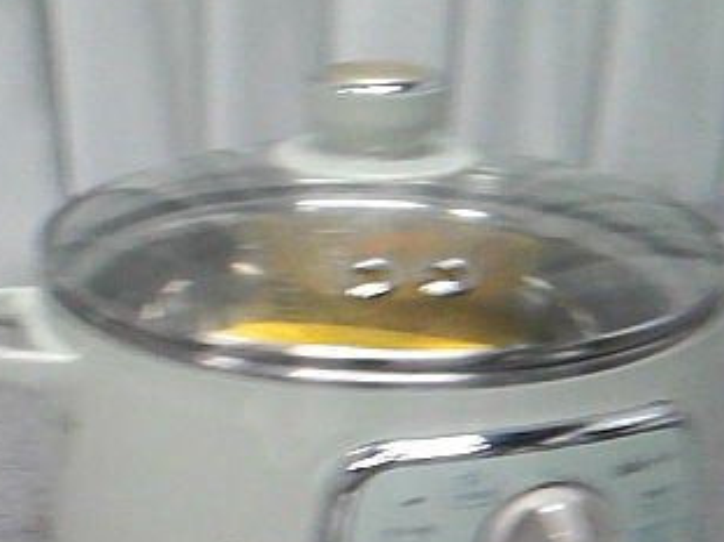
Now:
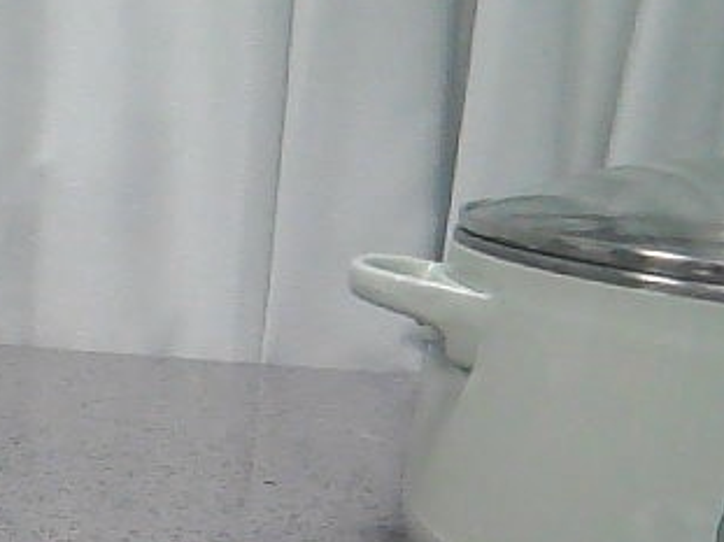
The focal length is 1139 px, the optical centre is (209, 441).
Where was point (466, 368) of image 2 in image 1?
[70, 424]
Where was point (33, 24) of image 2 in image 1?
out of view
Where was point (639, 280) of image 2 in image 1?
[202, 359]
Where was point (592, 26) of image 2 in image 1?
out of view
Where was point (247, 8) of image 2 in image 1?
out of view
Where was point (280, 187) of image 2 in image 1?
out of view
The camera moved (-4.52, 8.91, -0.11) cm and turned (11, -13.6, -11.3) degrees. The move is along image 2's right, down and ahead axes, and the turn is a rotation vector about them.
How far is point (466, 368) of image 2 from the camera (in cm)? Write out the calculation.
Match in image 1: (70, 424)
Lens distortion: small
Without the rotation = (70, 424) rotated by (-11, 13.6, 11.3) degrees = (325, 644)
Disparity in y = 644 - 368 = 276 px
Pixels from centre = 644 - 441 = 203 px
Depth = (focal length × move down - pixels from centre × move ahead) / disparity = (1139 × 8.91 - 203 × (-0.11)) / 276 = (10148.49 - (-22.33)) / 276 = 10170.82 / 276 = 36.9 cm
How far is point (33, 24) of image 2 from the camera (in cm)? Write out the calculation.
Match in image 1: out of view, so can't triangulate
Estimated depth ≈ 72.6 cm
